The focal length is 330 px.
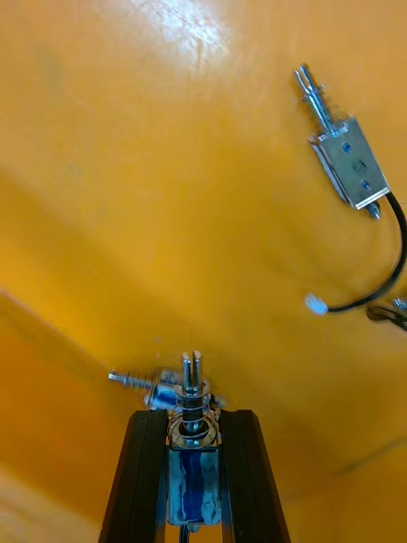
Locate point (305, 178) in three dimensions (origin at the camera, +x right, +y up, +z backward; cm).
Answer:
(4.4, 3.4, -13.3)

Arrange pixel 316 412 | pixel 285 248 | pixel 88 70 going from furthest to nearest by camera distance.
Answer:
1. pixel 316 412
2. pixel 285 248
3. pixel 88 70

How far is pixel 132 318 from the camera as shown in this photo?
6.49 inches

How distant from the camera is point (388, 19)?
112 mm

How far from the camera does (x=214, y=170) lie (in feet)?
0.442

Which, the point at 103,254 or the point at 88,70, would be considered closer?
the point at 88,70

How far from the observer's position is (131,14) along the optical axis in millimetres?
116

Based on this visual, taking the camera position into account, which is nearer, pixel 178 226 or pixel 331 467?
pixel 178 226

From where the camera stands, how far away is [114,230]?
14.8 cm

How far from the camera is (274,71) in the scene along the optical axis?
12.0 centimetres

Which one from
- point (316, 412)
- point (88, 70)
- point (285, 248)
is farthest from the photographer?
point (316, 412)

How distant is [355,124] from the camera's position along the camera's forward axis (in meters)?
0.112

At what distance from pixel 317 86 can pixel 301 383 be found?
5.44 inches

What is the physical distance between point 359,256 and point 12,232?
156 millimetres

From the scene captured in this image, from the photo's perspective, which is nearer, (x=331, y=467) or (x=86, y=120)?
(x=86, y=120)

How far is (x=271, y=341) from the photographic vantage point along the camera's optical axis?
0.164 meters

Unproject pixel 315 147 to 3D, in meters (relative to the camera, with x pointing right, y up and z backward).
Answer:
(0.045, 0.044, -0.125)

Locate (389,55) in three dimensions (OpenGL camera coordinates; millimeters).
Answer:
(68, 73, -115)

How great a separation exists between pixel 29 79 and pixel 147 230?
7.3cm

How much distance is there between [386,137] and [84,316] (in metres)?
0.154

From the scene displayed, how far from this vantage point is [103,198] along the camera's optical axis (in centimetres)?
14.3

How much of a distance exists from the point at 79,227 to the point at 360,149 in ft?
0.383

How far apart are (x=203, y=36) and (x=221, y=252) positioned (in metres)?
0.082
